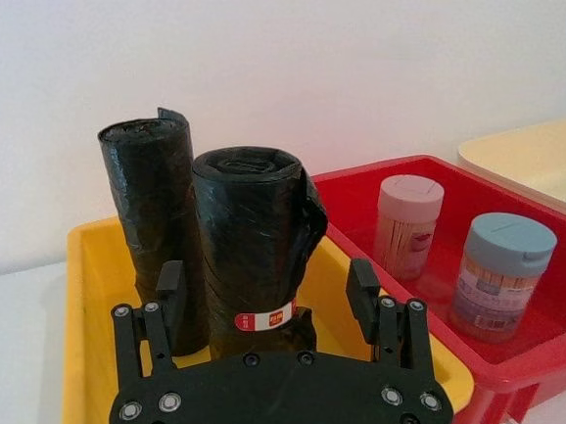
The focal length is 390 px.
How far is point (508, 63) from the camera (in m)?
0.52
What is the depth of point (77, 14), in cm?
29.3
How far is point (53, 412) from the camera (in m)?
0.24
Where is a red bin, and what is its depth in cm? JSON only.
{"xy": [528, 376], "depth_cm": 18.9}
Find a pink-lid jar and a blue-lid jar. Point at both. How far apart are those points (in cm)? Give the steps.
Pink-lid jar: at (408, 224), depth ≈ 31.7 cm
Blue-lid jar: at (503, 273), depth ≈ 25.4 cm
Gap in the image plane ≈ 5.3 cm
Depth gap = 31.7 - 25.4 = 6.3 cm
Distance = sqrt(gap in the image plane^2 + depth gap^2) = sqrt(5.3^2 + 6.3^2) = 8.2 cm
